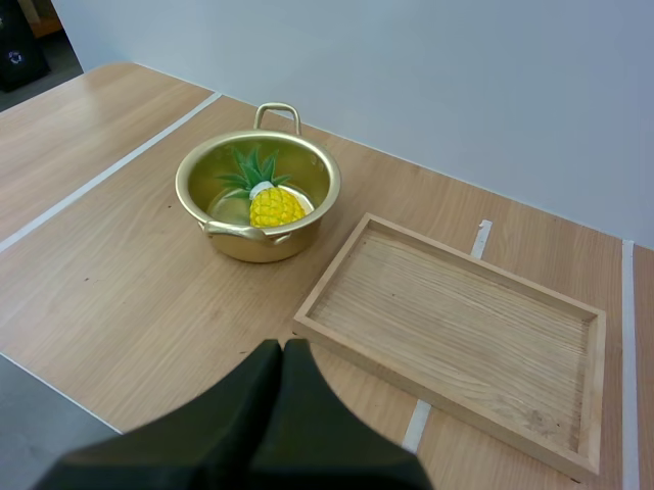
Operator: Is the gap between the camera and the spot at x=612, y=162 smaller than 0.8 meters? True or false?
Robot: true
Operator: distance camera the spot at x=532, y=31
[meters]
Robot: 0.383 meters
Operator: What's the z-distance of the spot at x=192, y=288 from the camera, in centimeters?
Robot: 39.2 centimeters
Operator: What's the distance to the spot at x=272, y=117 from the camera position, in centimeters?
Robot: 59.6 centimeters
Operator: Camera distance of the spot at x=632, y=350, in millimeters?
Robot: 383 millimeters
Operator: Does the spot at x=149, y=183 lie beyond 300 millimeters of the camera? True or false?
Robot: true
